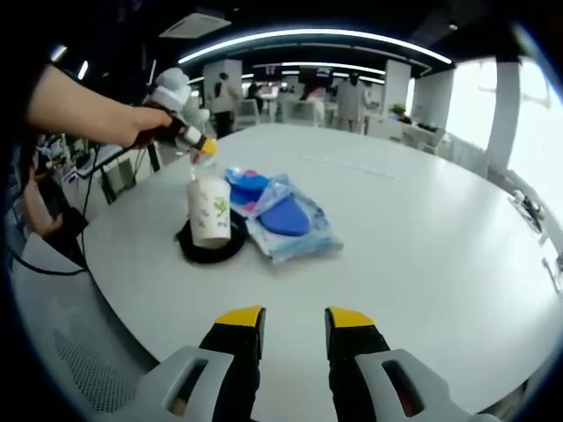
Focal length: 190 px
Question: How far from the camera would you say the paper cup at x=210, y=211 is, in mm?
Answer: 220

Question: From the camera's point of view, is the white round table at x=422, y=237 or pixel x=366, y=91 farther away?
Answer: pixel x=366, y=91

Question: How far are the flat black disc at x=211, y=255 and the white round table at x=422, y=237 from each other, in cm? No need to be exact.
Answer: 36

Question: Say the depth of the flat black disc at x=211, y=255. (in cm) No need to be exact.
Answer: 23

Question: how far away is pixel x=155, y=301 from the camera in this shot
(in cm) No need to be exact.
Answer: 17

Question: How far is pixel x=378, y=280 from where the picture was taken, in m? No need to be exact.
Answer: 0.22

